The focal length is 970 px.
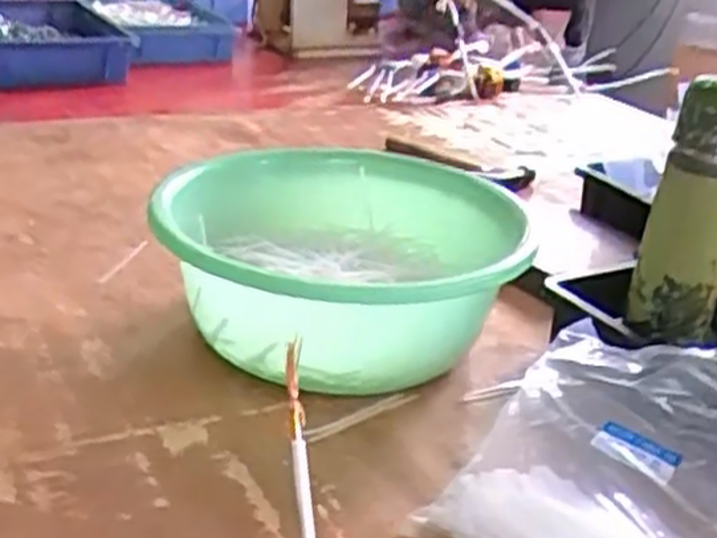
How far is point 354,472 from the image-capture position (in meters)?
0.66

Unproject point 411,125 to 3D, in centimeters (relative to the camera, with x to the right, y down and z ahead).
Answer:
(7.7, -20.9, 141.0)

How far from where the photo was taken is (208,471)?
65.6 centimetres

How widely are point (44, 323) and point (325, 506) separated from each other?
321 millimetres

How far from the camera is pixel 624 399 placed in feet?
2.21

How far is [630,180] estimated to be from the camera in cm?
110.7

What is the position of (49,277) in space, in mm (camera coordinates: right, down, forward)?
(-287, 8, 899)

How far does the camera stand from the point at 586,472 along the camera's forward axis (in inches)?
25.09

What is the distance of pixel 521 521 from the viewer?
0.60 meters

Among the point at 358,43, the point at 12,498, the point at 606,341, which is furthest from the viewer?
the point at 358,43

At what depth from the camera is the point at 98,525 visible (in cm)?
58.4

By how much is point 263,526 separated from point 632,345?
0.31 metres

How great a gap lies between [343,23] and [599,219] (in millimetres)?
940

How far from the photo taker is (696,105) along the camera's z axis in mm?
730

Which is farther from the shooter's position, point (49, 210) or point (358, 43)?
point (358, 43)

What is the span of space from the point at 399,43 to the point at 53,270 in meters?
1.21

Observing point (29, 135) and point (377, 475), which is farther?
point (29, 135)

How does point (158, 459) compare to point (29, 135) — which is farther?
point (29, 135)

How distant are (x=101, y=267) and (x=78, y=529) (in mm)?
387

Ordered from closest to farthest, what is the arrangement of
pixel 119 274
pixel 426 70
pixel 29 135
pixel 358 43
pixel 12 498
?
pixel 12 498 → pixel 119 274 → pixel 29 135 → pixel 426 70 → pixel 358 43

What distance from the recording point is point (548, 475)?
0.64m

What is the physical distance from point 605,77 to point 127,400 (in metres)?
1.44

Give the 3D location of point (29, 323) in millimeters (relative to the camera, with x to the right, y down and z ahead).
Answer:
(-276, 46, 813)
